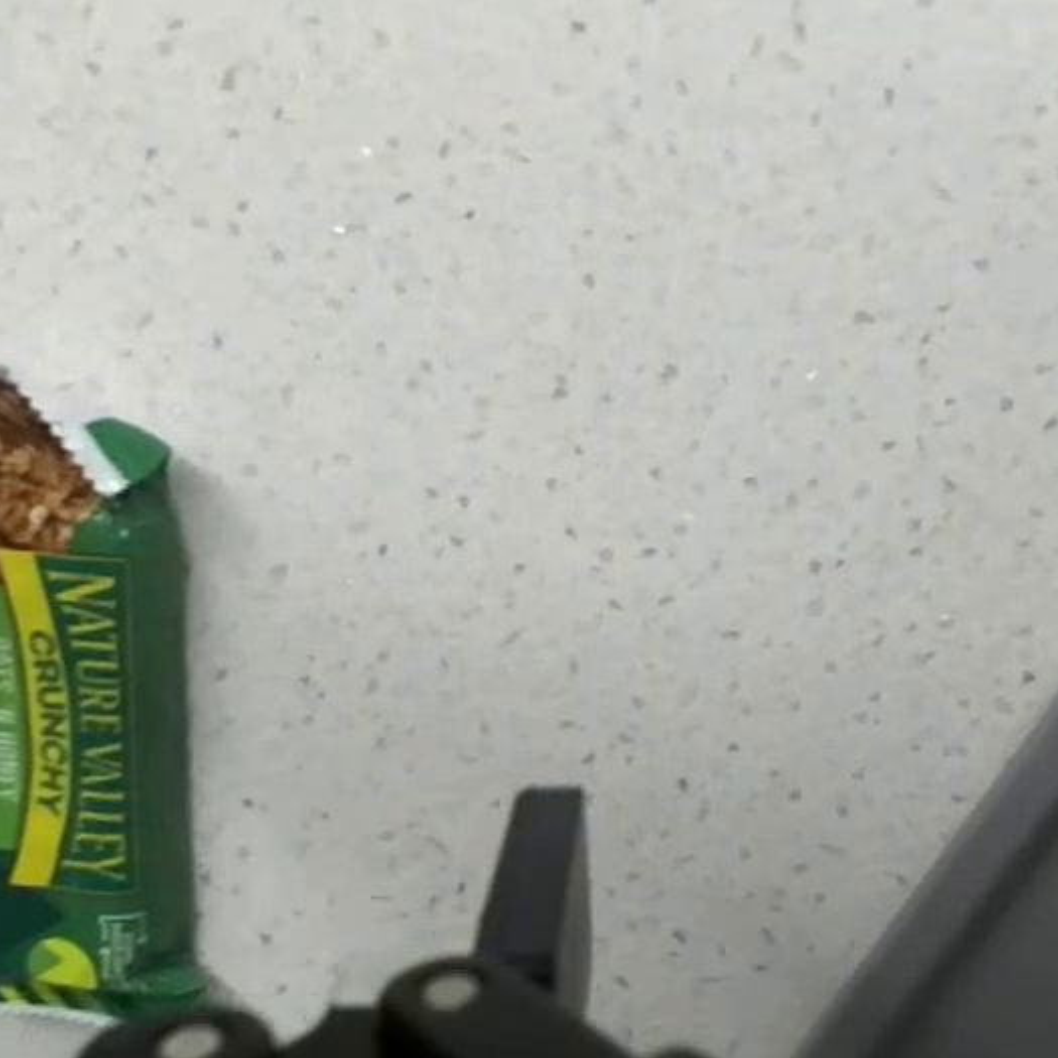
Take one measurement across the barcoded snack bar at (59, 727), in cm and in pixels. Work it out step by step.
True size ≈ 11.5 cm
Opposite edges: (50, 420), (68, 1010)
Apparent size = √((68 − 50)² + (1010 − 420)²) = 590 px
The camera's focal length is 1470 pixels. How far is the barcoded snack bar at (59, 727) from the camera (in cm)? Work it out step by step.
Depth = focal length × true size ÷ apparent size = 1470 × 11.5 ÷ 590 = 28.7 cm
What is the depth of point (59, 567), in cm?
26.7
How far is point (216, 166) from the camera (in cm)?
27.0
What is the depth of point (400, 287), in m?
0.27
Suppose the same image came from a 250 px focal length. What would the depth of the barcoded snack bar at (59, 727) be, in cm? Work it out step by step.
Depth = focal length × true size ÷ apparent size = 250 × 11.5 ÷ 590 = 4.9 cm
